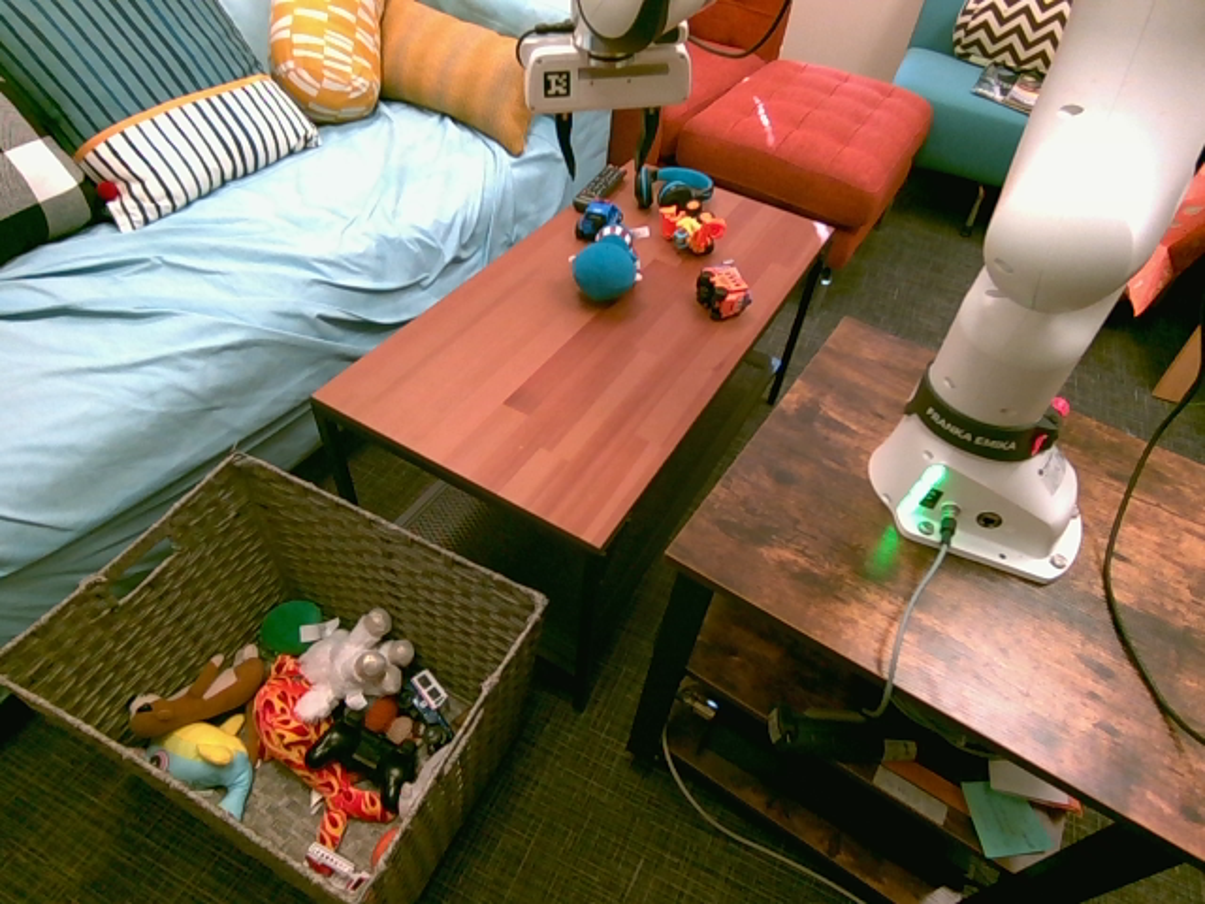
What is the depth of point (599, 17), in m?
0.677
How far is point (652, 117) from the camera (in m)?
0.919
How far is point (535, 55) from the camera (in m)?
0.827
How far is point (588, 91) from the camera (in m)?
0.870
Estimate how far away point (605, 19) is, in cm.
67.5
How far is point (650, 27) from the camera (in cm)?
67.2
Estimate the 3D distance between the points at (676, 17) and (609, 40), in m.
0.069
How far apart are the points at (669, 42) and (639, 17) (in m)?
0.182
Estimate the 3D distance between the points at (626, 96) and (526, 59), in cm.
12.4
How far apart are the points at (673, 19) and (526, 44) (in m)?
0.209
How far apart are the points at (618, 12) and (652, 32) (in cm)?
3.6
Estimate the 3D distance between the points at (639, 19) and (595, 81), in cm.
20.7
